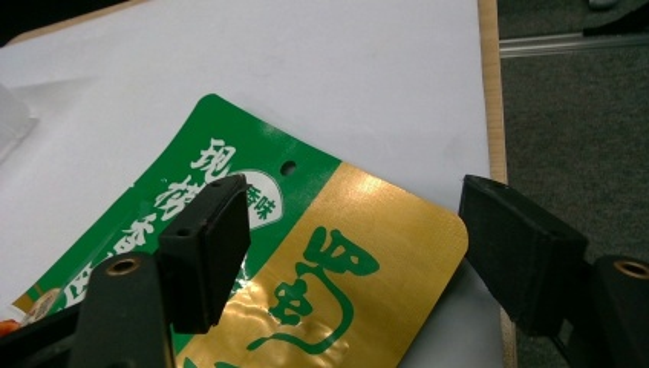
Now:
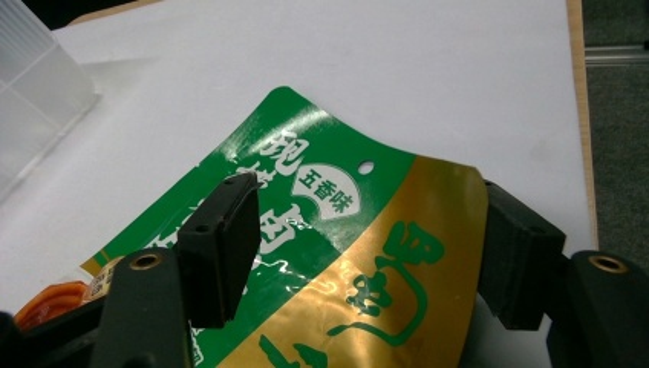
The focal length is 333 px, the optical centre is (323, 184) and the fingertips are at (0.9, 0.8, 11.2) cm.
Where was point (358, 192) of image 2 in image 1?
[281, 196]
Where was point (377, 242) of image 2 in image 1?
[298, 248]
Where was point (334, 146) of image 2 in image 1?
[259, 150]
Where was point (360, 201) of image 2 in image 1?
[282, 206]
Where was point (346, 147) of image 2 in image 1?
[270, 150]
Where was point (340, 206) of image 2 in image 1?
[264, 212]
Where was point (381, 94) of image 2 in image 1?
[311, 101]
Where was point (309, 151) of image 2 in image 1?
[236, 157]
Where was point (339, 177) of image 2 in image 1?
[263, 182]
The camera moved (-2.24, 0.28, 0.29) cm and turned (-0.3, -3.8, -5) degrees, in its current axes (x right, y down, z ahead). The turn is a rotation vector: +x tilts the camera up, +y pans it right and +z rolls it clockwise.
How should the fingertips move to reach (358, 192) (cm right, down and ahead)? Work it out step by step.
In image 1: (281, 196)
Lens distortion: small
With the camera's turn undone = (281, 196) rotated by (0.3, 3.8, 5) degrees = (302, 191)
Parallax in x = 302 - 358 = -56 px
Pixels from centre = 302 - 323 = -21 px
Depth = (focal length * move right - pixels from centre * move ahead) / parallax = (333 * (-2.24) - (-21) * 0.29) / (-56) = (-745.92 - (-6.09)) / (-56) = -739.83 / (-56) = 13.2 cm
Right of the camera = (x - centre x) * depth / focal length = (358 - 323) * 13.2 / 333 = 1.4 cm
Down from the camera = (y - centre y) * depth / focal length = (192 - 184) * 13.2 / 333 = 0.3 cm
Offset = (right, down, depth) - fingertips = (1.4, 0.3, 13.2) - (0.9, 0.8, 11.2) = (0.5, -0.5, 2.0) cm
Between the fingers? no
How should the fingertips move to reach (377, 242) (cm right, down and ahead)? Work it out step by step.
In image 1: (298, 248)
Lens distortion: small
With the camera's turn undone = (298, 248) rotated by (0.3, 3.8, 5) degrees = (315, 245)
Parallax in x = 315 - 377 = -62 px
Pixels from centre = 315 - 323 = -8 px
Depth = (focal length * move right - pixels from centre * move ahead) / parallax = (333 * (-2.24) - (-8) * 0.29) / (-62) = (-745.92 - (-2.32)) / (-62) = -743.6 / (-62) = 12.0 cm
Right of the camera = (x - centre x) * depth / focal length = (377 - 323) * 12.0 / 333 = 1.9 cm
Down from the camera = (y - centre y) * depth / focal length = (242 - 184) * 12.0 / 333 = 2.1 cm
Offset = (right, down, depth) - fingertips = (1.9, 2.1, 12.0) - (0.9, 0.8, 11.2) = (1.0, 1.3, 0.8) cm
Between the fingers? maybe
